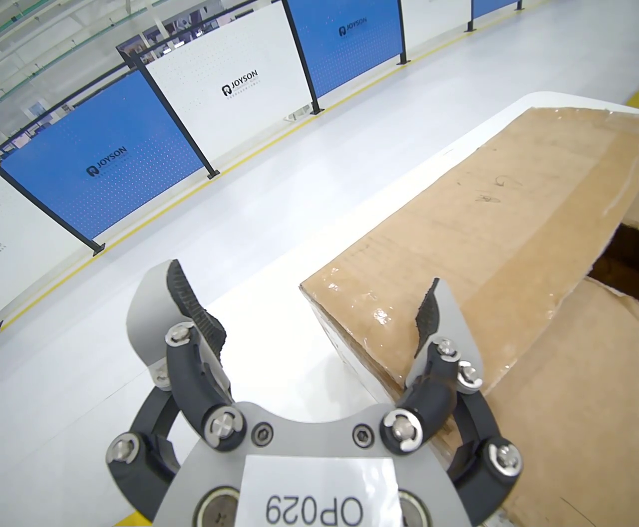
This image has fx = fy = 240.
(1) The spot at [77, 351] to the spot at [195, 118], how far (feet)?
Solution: 7.2
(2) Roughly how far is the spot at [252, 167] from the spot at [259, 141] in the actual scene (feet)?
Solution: 1.6
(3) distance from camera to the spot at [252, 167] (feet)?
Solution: 7.7
